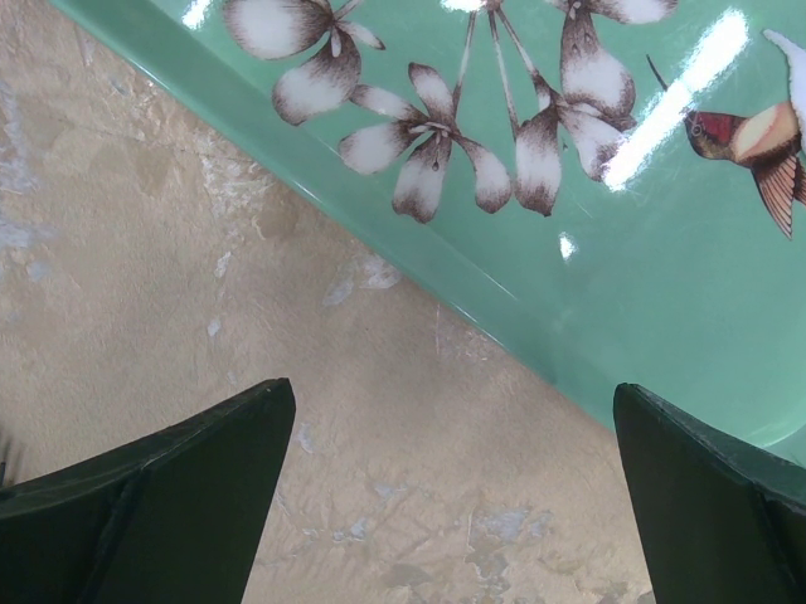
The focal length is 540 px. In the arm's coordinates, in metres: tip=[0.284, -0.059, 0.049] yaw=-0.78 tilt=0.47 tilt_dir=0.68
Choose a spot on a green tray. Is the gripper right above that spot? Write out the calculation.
Green tray: pixel (800, 334)
Where the gripper would land: (449, 334)
Error right in the picture ≈ 0.129 m
Error up in the picture ≈ -0.004 m
Picture right, in the arm's axes = (cos(yaw), sin(yaw)) = (cos(-0.78), sin(-0.78)) = (0.711, -0.703)
Picture up, in the arm's axes = (-sin(yaw), cos(yaw)) = (0.703, 0.711)
Move = error right × picture right + error up × picture up = 0.129 × (0.711, -0.703) + (-0.004) × (0.703, 0.711) = (0.089, -0.094) m
New position = tip + move = (0.284, -0.059) + (0.089, -0.094) = (0.373, -0.153) m
Distance to move = √(0.089² + (-0.094)²) = 0.129 m
Lined up (within 0.02 m)? 0.129 ≥ 0.02, so no
